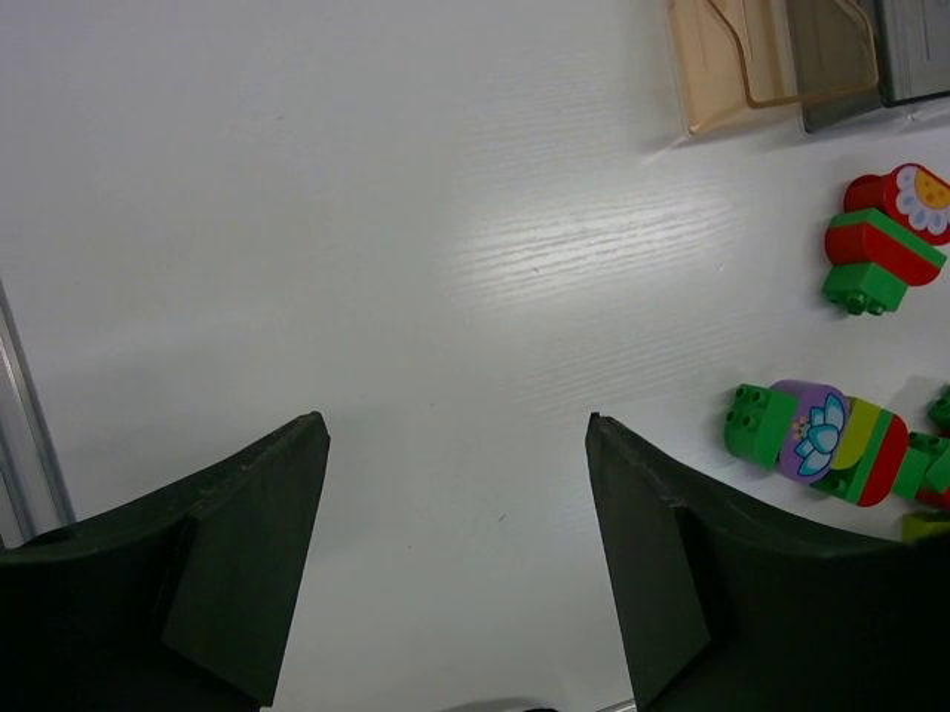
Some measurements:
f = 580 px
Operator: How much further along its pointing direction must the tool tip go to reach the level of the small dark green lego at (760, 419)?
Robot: 0.113 m
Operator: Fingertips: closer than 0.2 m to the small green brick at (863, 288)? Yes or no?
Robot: no
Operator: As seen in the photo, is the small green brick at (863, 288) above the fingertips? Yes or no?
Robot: yes
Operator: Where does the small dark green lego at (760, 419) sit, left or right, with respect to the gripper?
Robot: right
